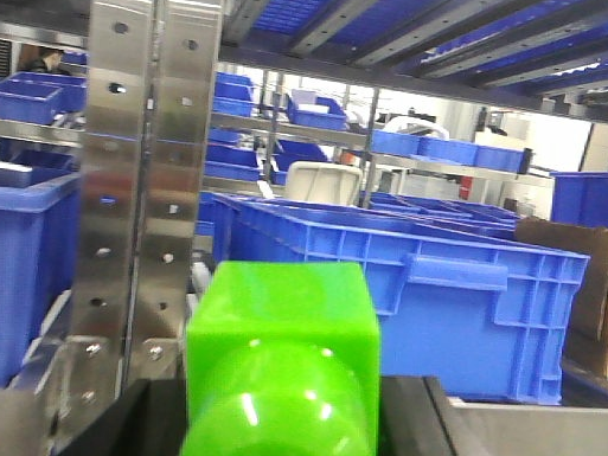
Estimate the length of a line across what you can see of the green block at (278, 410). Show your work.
Real size ≈ 2.9 cm
Edge pixels: (188, 410), (379, 412)
Size in pixels = √((379 − 188)² + (412 − 410)²) = 191 px
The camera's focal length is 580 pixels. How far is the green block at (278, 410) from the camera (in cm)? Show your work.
Depth = focal length × real size / size in pixels = 580 × 2.9 / 191 = 8.8 cm
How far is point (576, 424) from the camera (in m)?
0.63
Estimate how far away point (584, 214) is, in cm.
107.3
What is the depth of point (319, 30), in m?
0.94
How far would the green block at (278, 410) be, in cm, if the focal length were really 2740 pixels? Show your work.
Depth = focal length × real size / size in pixels = 2740 × 2.9 / 191 = 41.6 cm
